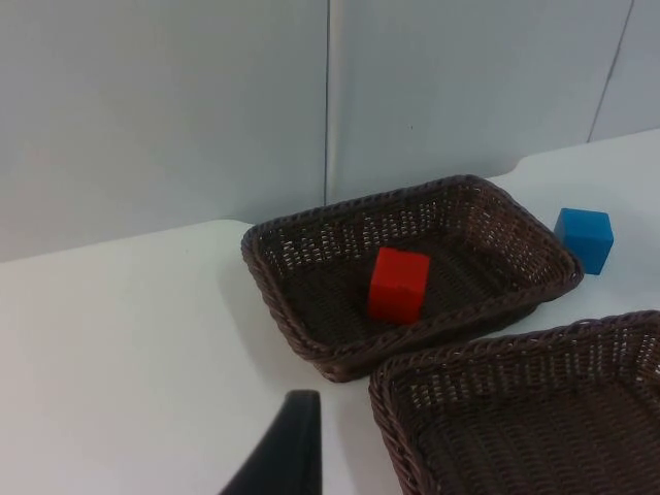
The estimated length of the red cube seen at <397, 289> is 0.067 metres.
In reality, the red cube seen at <397, 289> is 0.047 metres wide.
